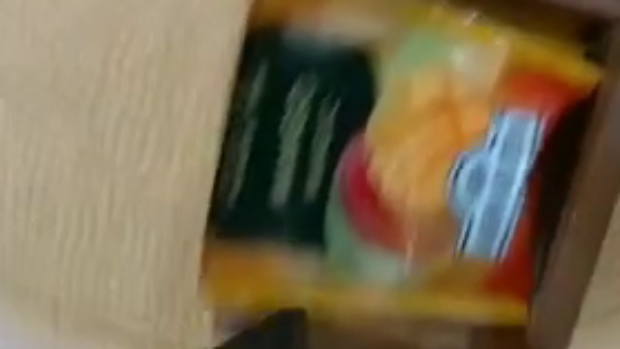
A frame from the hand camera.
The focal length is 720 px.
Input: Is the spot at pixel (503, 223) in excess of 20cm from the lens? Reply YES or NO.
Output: NO
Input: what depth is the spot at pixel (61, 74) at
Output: About 21.8cm
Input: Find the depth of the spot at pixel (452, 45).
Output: About 14.5cm
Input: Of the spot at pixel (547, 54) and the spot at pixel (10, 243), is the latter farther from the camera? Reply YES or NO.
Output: YES
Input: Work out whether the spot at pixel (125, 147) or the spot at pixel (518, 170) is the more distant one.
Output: The spot at pixel (125, 147)
